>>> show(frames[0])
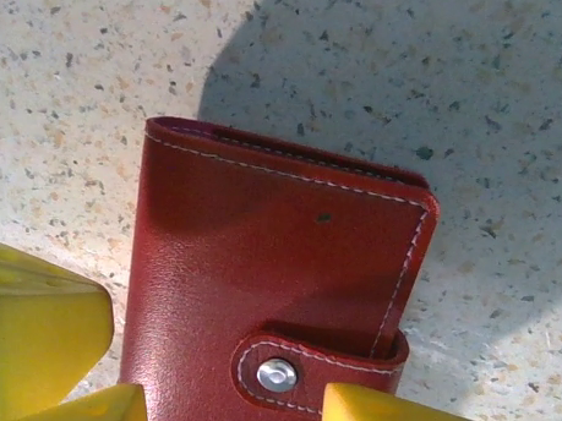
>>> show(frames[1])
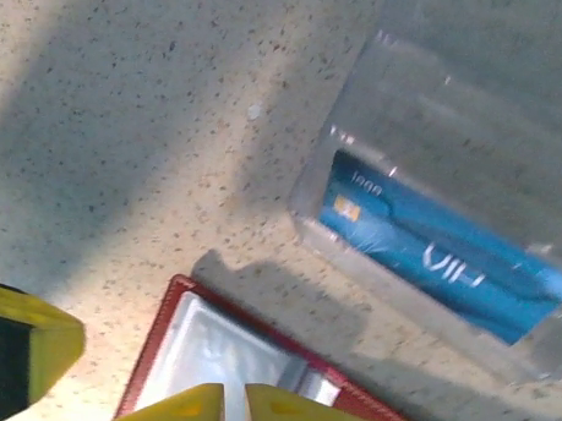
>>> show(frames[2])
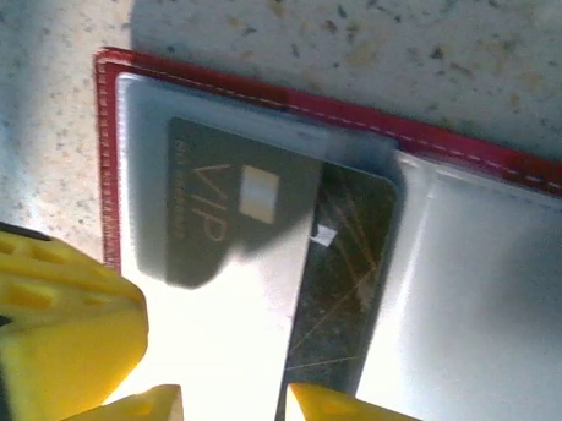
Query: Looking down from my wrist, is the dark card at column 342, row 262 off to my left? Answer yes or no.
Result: no
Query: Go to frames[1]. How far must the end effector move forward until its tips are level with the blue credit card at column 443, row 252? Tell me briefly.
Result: Around 78 mm forward.
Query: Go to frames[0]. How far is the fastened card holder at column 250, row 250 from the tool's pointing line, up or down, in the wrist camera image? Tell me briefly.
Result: 18 mm up in the tool frame.
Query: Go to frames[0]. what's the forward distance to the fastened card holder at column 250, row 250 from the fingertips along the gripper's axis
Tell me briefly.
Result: 32 mm.
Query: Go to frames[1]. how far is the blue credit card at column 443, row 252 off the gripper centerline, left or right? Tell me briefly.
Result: Just about 74 mm right.
